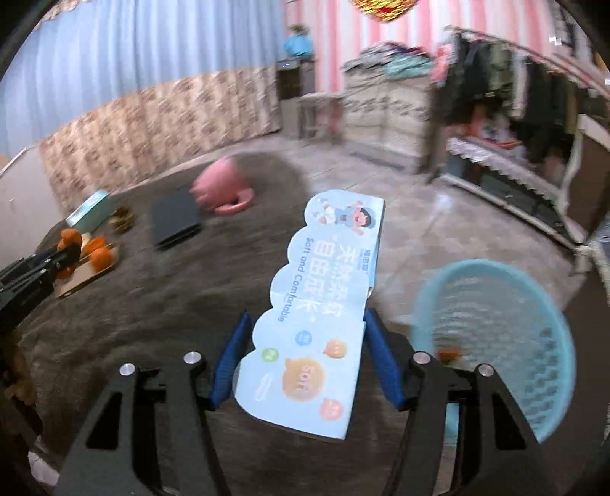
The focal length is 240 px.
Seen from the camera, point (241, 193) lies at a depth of 0.35 metres.
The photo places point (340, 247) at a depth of 0.13 metres.
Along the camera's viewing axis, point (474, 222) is 1.22 metres out.
